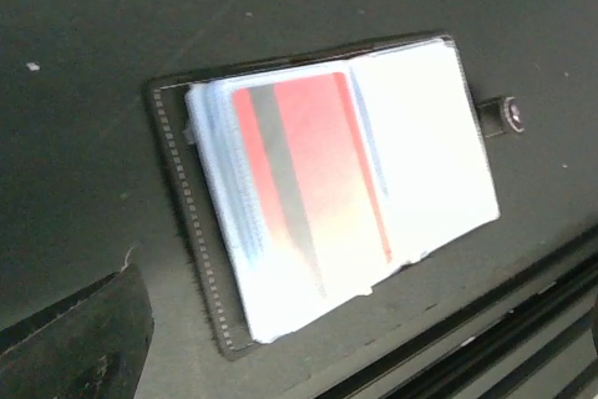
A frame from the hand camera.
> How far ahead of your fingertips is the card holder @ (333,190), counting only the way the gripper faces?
9.4 centimeters
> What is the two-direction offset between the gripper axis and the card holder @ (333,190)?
left by 1.7 centimeters, then down by 3.5 centimeters
